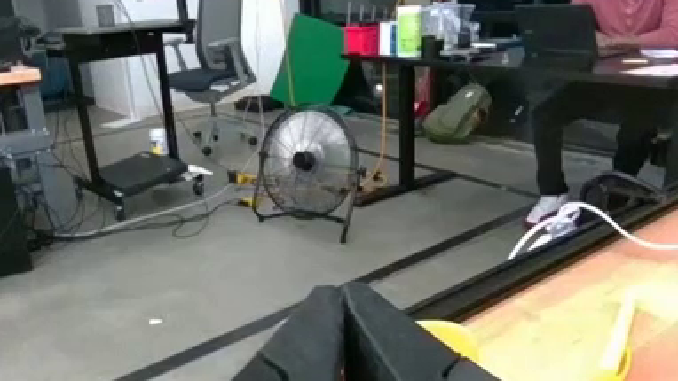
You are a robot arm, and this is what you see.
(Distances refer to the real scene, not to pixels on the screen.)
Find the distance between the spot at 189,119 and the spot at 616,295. 15.1 ft
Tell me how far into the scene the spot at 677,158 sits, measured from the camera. 7.4 ft
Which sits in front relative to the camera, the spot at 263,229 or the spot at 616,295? the spot at 616,295
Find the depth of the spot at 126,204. 10.4 ft
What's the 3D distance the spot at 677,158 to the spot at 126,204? 8.7 ft
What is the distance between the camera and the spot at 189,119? 15.7 ft
